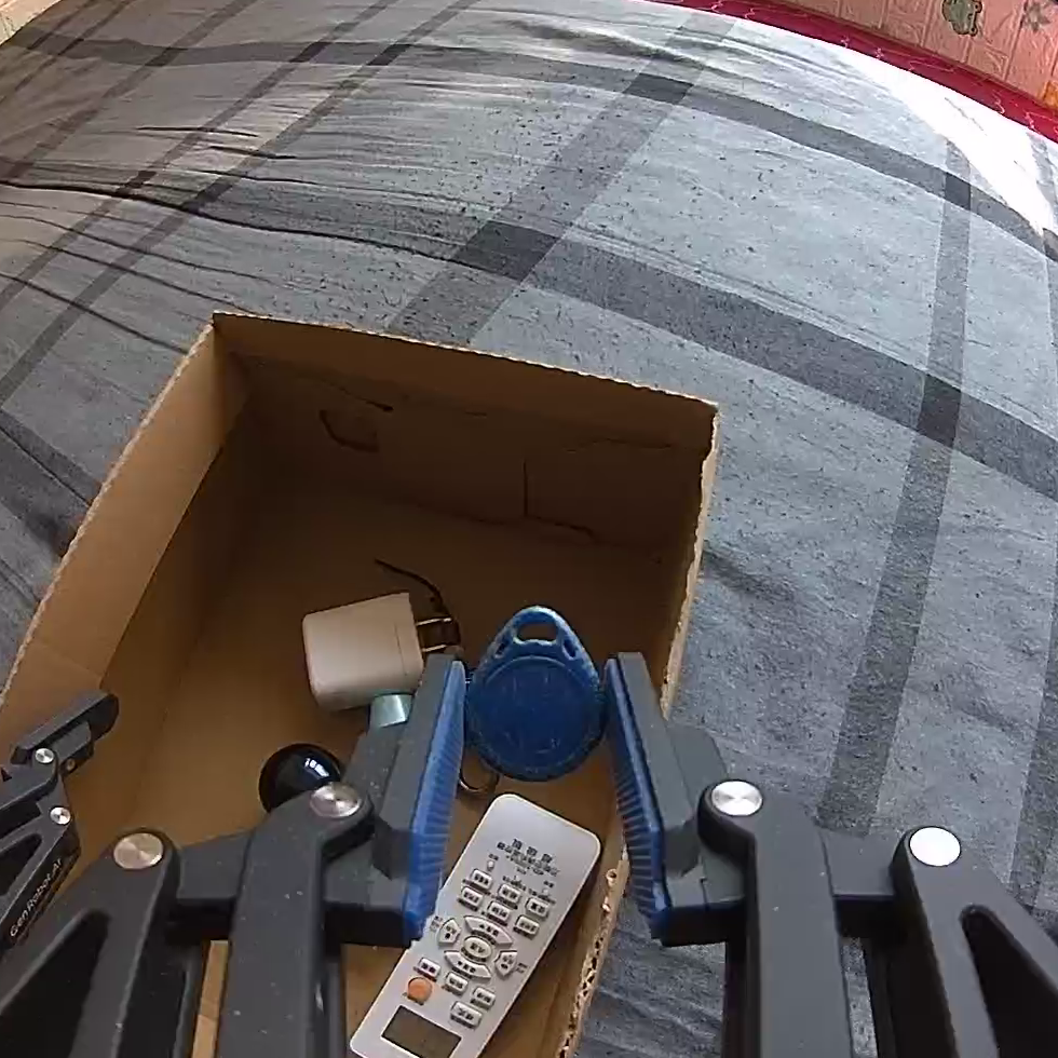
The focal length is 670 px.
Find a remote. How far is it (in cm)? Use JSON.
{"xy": [526, 862], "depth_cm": 22.6}
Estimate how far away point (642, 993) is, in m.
0.214
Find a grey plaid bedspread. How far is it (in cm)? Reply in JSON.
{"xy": [981, 584], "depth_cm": 30.1}
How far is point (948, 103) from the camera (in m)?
0.554
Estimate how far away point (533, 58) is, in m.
0.585
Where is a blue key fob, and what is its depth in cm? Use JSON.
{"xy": [538, 696], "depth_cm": 11.8}
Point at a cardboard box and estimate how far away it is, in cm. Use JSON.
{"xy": [292, 458], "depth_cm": 32.9}
